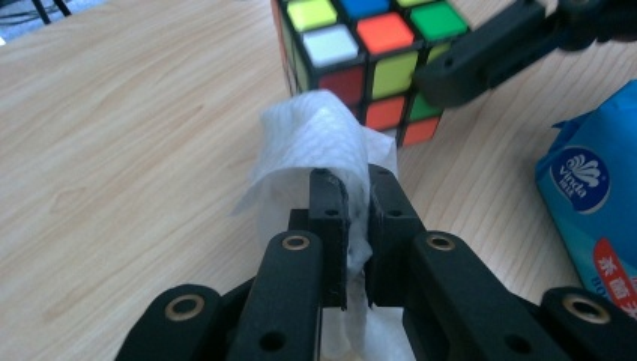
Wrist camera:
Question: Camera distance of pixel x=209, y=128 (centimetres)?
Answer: 22.4 centimetres

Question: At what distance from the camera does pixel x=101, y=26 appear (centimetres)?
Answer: 29.4 centimetres

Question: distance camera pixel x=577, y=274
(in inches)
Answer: 6.7 inches

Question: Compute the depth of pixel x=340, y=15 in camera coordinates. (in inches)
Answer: 4.2 inches

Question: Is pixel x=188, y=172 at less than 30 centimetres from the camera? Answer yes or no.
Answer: yes

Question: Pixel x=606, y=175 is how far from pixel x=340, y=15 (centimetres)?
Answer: 14.3 centimetres

